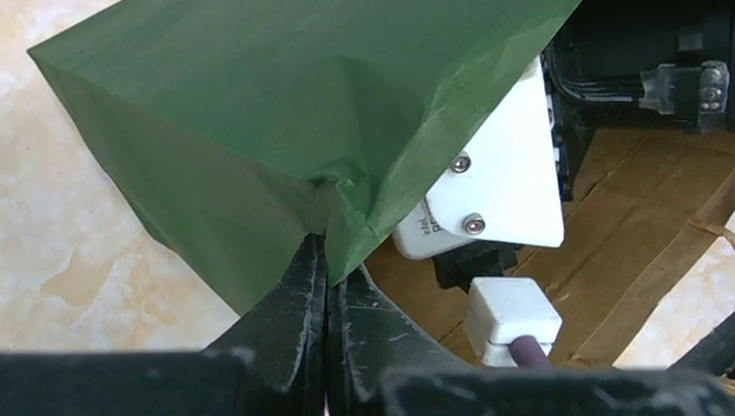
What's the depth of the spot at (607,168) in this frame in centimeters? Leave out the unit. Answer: 24.9
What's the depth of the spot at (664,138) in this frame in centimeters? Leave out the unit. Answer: 24.3
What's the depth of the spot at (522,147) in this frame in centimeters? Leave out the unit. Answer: 14.4
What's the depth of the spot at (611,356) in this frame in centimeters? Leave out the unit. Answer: 20.7
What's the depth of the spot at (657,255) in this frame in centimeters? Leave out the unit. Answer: 21.7
